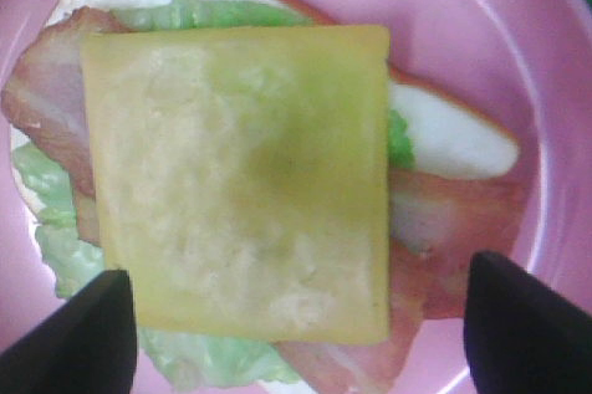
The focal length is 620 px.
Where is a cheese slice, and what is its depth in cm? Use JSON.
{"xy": [240, 146], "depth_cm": 16.6}
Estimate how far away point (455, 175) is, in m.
0.170
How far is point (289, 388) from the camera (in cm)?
19.3
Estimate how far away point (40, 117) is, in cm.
17.1
